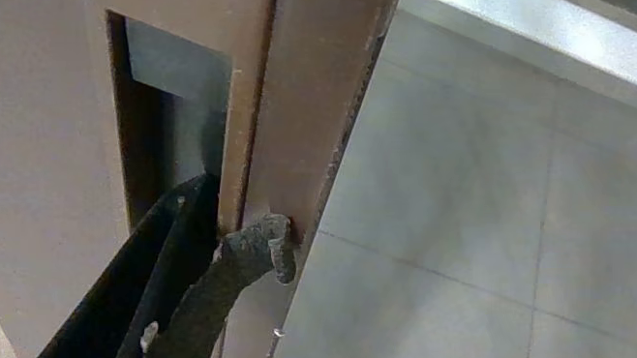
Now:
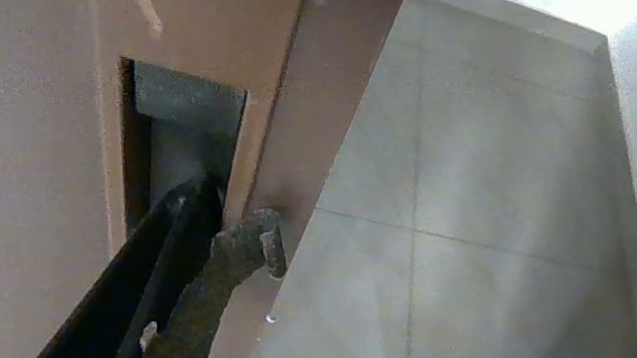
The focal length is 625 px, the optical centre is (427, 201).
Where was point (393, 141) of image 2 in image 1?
[520, 217]
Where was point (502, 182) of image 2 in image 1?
[626, 269]
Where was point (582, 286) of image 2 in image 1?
out of view
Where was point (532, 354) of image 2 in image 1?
out of view
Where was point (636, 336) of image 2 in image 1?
out of view
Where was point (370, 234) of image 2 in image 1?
[491, 307]
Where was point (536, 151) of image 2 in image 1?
out of view
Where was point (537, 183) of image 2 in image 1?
out of view
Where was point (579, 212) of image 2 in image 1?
out of view
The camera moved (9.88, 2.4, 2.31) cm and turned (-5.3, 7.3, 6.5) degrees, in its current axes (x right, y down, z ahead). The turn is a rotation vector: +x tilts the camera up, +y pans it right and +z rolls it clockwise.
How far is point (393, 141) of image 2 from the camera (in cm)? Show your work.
Same point in image 1: (520, 217)
Lens distortion: small
With the camera's turn undone = (520, 217) rotated by (5.3, -7.3, -6.5) degrees = (438, 153)
Parallax in x = 438 − 393 = 45 px
Pixels from centre = 438 − 427 = 11 px
Depth = (focal length × move right − pixels from centre × move ahead) ÷ parallax = (625 × 9.88 − 11 × 2.31) ÷ 45 = (6175 − 25.41) ÷ 45 = 6149.59 ÷ 45 = 136.7 cm
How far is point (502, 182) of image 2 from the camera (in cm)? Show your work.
Same point in image 1: (626, 269)
Lens distortion: small
With the camera's turn undone = (626, 269) rotated by (5.3, -7.3, -6.5) degrees = (544, 192)
Parallax in x = 544 − 502 = 42 px
Pixels from centre = 544 − 427 = 117 px
Depth = (focal length × move right − pixels from centre × move ahead) ÷ parallax = (625 × 9.88 − 117 × 2.31) ÷ 42 = (6175 − 270.27) ÷ 42 = 5904.73 ÷ 42 = 140.6 cm
